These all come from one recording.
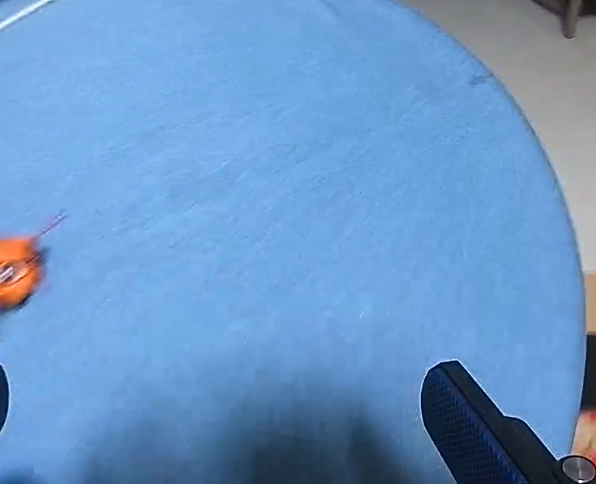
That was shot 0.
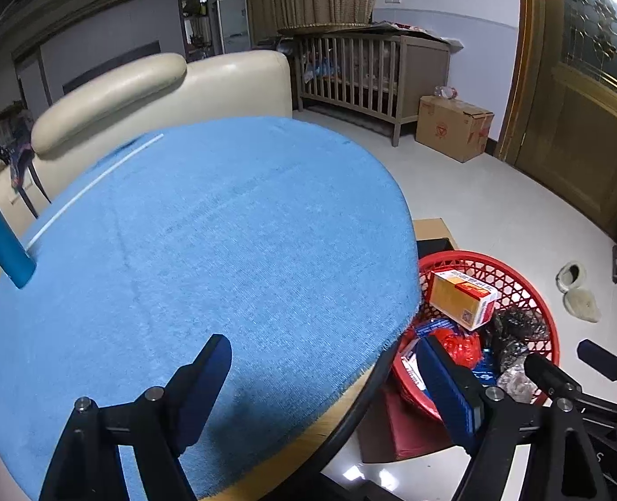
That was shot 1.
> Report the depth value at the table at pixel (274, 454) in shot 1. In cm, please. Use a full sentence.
The estimated depth of the table at pixel (274, 454) in shot 1 from the camera is 15.1 cm.
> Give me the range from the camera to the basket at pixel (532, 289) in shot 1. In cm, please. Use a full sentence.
In camera coordinates, the basket at pixel (532, 289) in shot 1 has a depth of 27.8 cm.
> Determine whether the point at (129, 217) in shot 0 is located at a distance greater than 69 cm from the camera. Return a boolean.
False
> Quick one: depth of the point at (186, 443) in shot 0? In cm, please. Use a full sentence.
The point at (186, 443) in shot 0 is at a depth of 19.5 cm.
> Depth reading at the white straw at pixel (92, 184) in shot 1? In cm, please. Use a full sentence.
The camera is separated from the white straw at pixel (92, 184) in shot 1 by 50.2 cm.
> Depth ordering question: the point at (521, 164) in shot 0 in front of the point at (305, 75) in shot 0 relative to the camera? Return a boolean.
True
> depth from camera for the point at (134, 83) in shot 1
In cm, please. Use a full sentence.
Along the camera's viewing axis, the point at (134, 83) in shot 1 is 52.9 cm out.
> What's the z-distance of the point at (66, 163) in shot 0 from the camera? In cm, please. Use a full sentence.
The depth at the point at (66, 163) in shot 0 is 31.6 cm.
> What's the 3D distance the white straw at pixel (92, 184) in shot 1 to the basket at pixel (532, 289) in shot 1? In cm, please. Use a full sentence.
The real-world distance between the white straw at pixel (92, 184) in shot 1 and the basket at pixel (532, 289) in shot 1 is approximately 88.8 cm.
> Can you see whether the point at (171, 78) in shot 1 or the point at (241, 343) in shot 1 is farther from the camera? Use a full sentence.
Of the point at (171, 78) in shot 1 and the point at (241, 343) in shot 1, the more distant from the viewpoint is the point at (171, 78) in shot 1.
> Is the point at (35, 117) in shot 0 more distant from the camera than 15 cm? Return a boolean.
True
